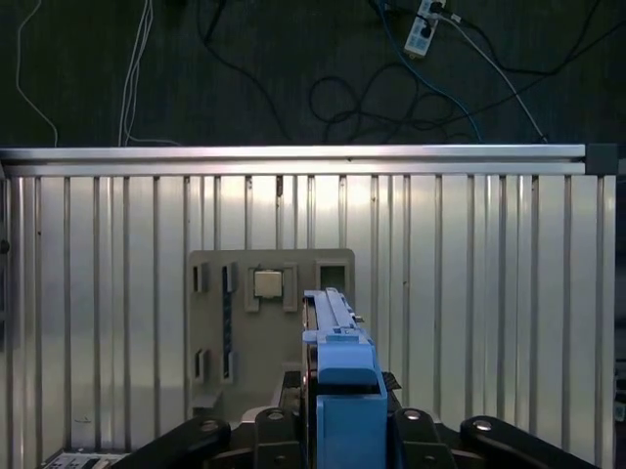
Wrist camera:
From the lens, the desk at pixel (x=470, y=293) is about 0.485 m away.
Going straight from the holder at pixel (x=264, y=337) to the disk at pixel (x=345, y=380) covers 0.381 m.
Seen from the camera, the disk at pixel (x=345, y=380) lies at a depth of 0.119 m.
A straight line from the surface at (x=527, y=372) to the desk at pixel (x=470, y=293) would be 0.122 m long.
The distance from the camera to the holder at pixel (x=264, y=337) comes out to 0.485 m.
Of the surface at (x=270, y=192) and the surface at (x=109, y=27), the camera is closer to the surface at (x=270, y=192).
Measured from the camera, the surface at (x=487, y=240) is 0.485 m away.
